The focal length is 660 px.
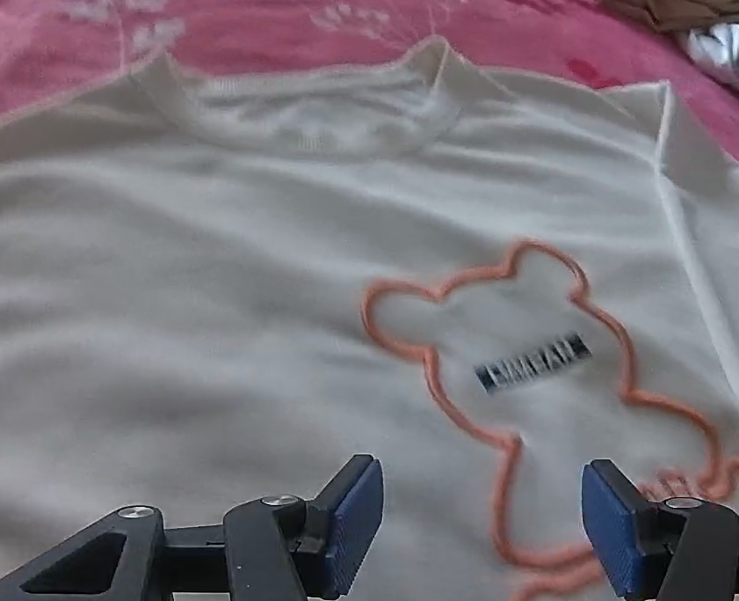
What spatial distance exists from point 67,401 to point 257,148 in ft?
0.535

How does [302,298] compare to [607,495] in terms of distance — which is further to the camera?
[302,298]

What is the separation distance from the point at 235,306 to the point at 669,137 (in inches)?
12.19

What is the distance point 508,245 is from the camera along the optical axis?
29.5 cm

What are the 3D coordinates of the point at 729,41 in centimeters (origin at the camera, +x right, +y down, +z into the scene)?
(35.3, -26.8, 55.7)

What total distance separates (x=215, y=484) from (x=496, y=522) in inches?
3.47

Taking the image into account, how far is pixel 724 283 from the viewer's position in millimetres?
312

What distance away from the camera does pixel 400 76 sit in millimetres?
393

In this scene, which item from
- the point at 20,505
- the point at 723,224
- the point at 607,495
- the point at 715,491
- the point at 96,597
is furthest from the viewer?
the point at 723,224

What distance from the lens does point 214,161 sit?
0.302 m

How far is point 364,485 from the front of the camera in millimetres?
126

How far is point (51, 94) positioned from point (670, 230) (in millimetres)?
349

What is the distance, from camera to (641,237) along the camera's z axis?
0.328m

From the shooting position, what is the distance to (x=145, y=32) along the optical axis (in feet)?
1.222

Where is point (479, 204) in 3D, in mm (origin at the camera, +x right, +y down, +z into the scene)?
(54, -48, 321)

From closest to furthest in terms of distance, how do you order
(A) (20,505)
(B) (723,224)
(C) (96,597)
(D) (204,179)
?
(C) (96,597), (A) (20,505), (D) (204,179), (B) (723,224)

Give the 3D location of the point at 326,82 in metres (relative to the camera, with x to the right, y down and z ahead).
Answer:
(-0.028, -0.126, 0.371)

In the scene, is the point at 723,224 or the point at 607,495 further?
the point at 723,224

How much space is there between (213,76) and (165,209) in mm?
119

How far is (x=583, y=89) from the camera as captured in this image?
438mm

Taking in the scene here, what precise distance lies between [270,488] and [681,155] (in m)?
0.343

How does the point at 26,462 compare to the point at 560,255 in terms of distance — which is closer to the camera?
the point at 26,462

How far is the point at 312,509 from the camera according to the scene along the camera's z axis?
0.347 feet
